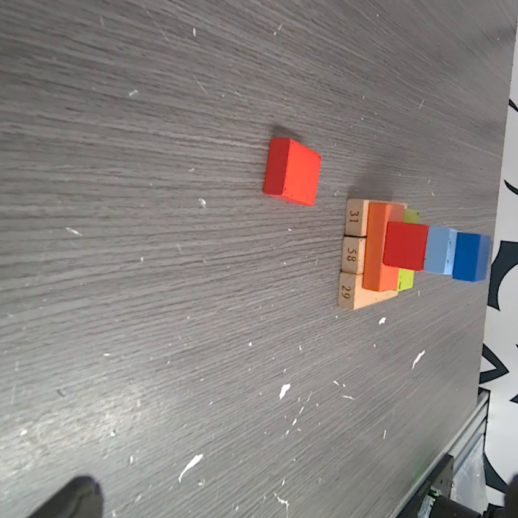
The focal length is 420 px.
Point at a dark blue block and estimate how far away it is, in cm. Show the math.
Position in the image: (470, 266)
Opposite edges: (468, 280), (475, 234)
Size in the image = √((475 - 468)² + (280 - 234)²) = 47 px
True size ≈ 2.9 cm
Depth = focal length × true size / size in the image = 420 × 2.9 / 47 = 25.9 cm
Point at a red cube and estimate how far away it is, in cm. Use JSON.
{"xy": [292, 163], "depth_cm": 22.4}
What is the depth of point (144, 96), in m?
0.169
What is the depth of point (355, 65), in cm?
29.1
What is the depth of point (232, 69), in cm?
20.4
